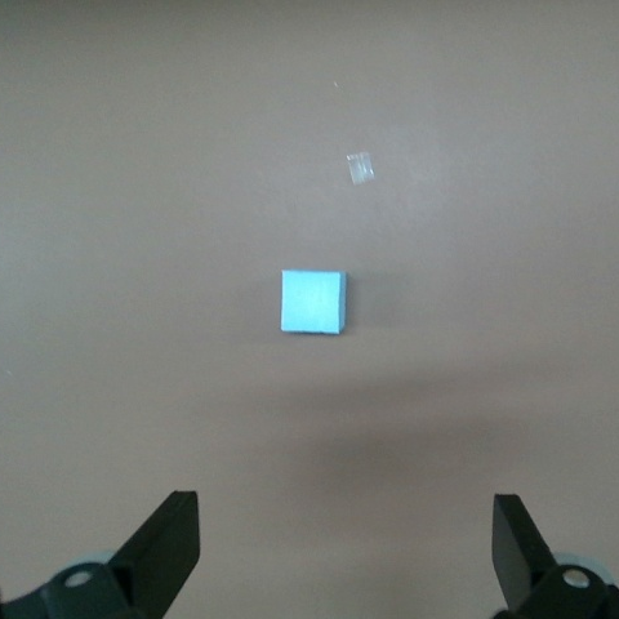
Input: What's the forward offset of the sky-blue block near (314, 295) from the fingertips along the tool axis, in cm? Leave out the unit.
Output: 35.3
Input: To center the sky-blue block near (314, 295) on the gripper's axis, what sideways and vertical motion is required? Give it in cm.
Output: 5.7 to the left, then 5.1 up
